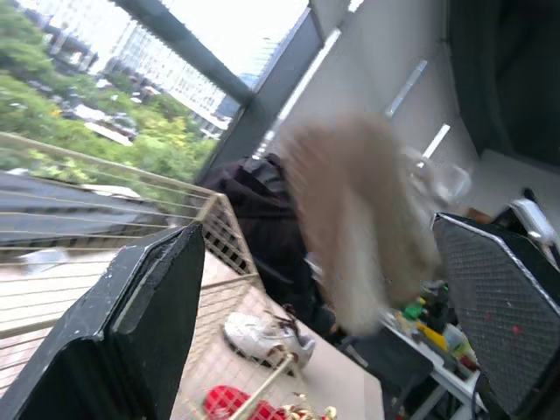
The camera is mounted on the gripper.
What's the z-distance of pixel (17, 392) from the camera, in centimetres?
5.1
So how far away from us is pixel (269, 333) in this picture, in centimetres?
54.4
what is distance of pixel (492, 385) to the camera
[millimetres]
74
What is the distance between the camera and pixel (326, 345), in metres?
0.772
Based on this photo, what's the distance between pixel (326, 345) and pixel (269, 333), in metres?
0.279
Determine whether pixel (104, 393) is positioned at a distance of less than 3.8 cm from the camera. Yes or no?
No
